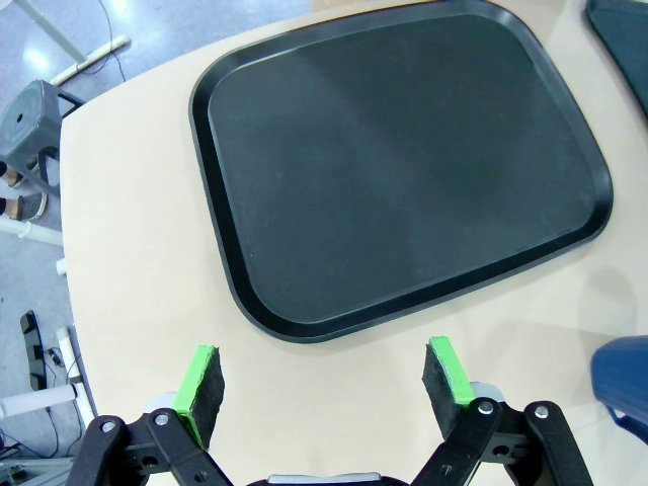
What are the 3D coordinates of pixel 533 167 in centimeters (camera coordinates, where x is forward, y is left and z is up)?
(27.2, -17.9, 6.9)

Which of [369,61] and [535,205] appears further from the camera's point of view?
[369,61]

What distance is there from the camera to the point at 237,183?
286 mm

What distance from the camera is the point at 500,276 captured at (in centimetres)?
25.0

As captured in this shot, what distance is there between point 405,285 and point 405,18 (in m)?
0.252

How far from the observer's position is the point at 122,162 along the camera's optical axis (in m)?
0.302

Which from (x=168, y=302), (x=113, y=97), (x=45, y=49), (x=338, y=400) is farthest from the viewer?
(x=45, y=49)

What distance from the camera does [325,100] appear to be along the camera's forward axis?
0.958 ft

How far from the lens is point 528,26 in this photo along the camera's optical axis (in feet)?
0.927

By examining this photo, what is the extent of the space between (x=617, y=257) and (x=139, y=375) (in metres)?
0.435

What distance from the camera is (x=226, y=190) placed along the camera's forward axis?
0.285m

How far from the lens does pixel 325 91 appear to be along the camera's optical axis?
29.3 centimetres

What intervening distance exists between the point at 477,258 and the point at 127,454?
0.839 ft

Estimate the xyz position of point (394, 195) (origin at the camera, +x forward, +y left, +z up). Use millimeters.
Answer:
(275, -55, 41)

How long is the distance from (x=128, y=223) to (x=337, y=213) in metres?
0.184

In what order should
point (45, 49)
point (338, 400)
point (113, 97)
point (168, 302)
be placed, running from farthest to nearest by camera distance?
point (45, 49)
point (113, 97)
point (168, 302)
point (338, 400)

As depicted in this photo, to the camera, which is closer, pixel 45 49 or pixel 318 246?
pixel 318 246

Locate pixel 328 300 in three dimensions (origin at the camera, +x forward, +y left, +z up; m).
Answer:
(0.267, -0.004, -0.037)

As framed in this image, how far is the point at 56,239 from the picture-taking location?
1176 mm

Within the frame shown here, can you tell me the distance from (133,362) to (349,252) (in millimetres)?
204

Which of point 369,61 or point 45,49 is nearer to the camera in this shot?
point 369,61

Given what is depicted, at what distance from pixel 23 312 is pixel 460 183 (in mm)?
1730

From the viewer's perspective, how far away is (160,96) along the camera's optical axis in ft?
1.018
